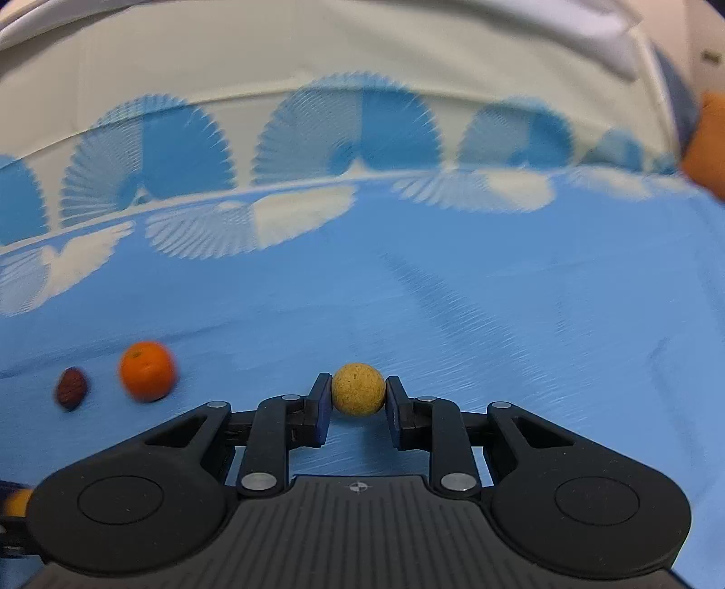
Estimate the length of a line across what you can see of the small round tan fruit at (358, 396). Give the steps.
Real size ≈ 2.1 cm
Opposite edges: (358, 363), (358, 416)
Size in pixels = 416 - 363 = 53 px
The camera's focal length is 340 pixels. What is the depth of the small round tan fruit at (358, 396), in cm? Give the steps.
Depth = focal length · real size / size in pixels = 340 · 2.1 / 53 = 13.5 cm
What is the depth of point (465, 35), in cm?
38.9
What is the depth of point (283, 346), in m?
0.200
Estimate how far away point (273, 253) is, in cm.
29.3
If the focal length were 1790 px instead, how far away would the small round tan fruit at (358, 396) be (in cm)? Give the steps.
Depth = focal length · real size / size in pixels = 1790 · 2.1 / 53 = 70.9 cm
